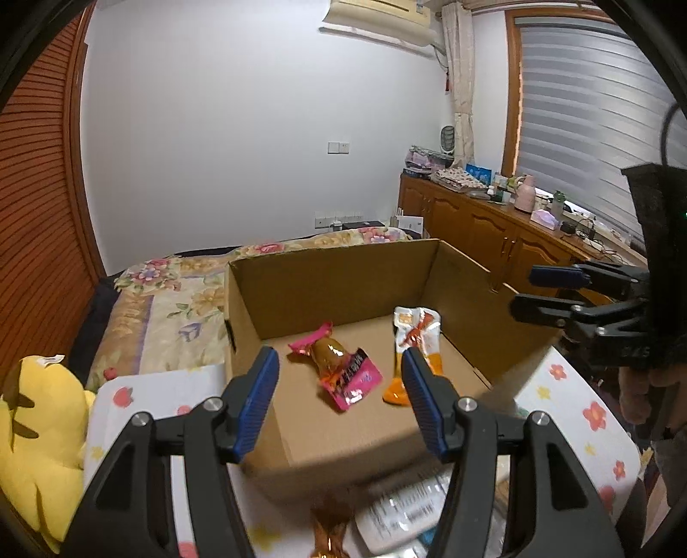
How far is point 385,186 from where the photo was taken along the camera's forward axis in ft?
6.924

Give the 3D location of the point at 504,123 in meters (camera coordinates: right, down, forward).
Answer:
(1.187, -1.165, 1.358)

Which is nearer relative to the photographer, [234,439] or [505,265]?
[234,439]

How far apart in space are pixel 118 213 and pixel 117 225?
89mm

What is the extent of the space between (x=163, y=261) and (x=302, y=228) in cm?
120.9

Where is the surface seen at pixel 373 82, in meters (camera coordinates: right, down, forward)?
(0.257, -1.545, 1.557)

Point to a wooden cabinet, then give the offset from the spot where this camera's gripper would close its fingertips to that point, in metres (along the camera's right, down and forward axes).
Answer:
(485, 231), offset (0.890, -0.359, 1.284)

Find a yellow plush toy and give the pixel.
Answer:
[38,434]

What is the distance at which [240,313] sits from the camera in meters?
0.260

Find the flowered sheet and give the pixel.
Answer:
(571, 407)

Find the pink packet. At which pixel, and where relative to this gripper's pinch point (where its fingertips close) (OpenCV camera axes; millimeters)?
(338, 371), offset (-1, 64, 160)

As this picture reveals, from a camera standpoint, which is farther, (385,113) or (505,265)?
(385,113)

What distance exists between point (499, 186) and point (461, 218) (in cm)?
40.7

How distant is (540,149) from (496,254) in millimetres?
868

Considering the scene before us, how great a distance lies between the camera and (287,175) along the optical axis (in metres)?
1.765

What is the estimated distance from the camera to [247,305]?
12.28 inches

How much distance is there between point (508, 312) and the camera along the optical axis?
0.881 feet

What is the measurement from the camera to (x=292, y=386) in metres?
0.289

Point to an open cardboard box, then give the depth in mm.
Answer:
(343,274), 347 mm

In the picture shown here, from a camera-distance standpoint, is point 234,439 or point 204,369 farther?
point 204,369

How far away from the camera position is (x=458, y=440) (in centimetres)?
6.0

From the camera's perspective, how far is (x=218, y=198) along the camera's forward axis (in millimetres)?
1642
